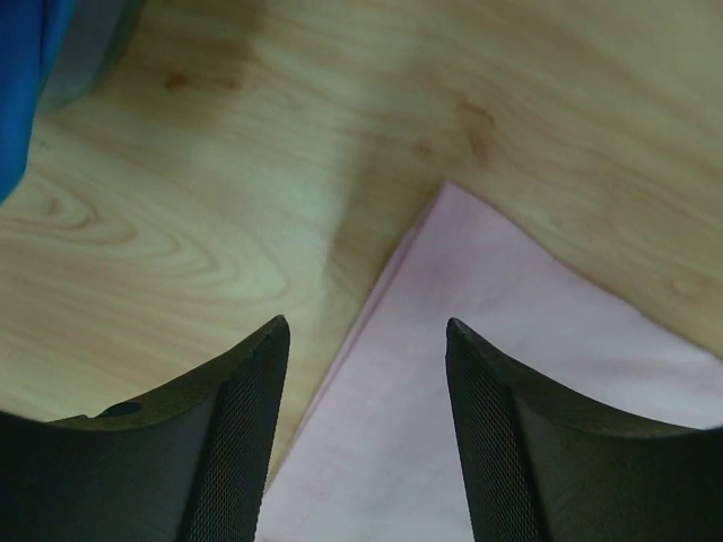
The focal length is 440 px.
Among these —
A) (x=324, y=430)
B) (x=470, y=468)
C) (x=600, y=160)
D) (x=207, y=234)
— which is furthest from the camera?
(x=324, y=430)

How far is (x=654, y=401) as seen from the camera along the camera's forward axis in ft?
0.616

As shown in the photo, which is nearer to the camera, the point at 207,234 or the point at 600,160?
the point at 600,160

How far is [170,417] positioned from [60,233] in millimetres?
162

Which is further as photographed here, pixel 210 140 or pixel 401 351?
pixel 401 351

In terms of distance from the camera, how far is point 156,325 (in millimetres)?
198

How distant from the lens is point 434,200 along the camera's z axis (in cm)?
16.9

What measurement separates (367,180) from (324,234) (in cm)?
2.8

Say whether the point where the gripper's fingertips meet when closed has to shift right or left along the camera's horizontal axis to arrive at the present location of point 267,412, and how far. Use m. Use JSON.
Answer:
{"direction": "left", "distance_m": 0.027}

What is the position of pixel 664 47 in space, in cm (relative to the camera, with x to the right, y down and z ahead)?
(9.9, -7.6, 14.7)

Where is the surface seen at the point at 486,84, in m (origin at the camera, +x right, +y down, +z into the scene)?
(0.041, -0.067, 0.155)

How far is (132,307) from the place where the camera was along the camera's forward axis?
197 millimetres

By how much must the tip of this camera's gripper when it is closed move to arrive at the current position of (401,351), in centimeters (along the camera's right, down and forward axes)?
(1.5, 1.3, 4.2)

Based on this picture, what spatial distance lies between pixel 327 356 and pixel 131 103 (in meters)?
0.128

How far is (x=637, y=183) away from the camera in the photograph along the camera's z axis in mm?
161

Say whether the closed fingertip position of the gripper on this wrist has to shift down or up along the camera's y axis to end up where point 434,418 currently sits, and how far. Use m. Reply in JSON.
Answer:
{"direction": "down", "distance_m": 0.045}

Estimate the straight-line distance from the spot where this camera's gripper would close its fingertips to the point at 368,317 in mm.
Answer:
39

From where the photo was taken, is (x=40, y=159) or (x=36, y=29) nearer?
(x=36, y=29)

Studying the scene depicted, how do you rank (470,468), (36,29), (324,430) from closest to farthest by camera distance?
(36,29)
(470,468)
(324,430)

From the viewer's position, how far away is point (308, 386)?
0.661 ft

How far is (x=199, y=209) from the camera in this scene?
0.588ft

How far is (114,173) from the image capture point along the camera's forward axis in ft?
0.582

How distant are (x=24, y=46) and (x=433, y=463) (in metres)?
0.206

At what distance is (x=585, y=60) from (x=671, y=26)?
0.091 feet

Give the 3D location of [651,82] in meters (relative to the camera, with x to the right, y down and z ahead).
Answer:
(0.097, -0.066, 0.150)

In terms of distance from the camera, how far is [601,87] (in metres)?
0.152

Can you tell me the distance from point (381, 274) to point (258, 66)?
91mm
